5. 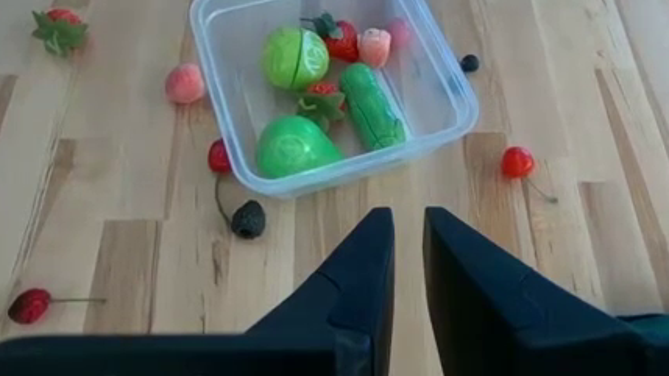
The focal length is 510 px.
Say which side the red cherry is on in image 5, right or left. Right.
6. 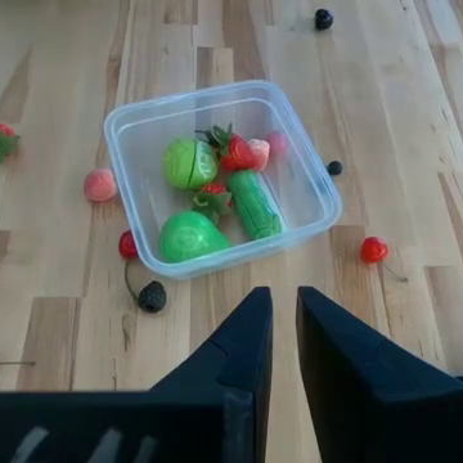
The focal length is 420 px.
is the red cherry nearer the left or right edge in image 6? Right.
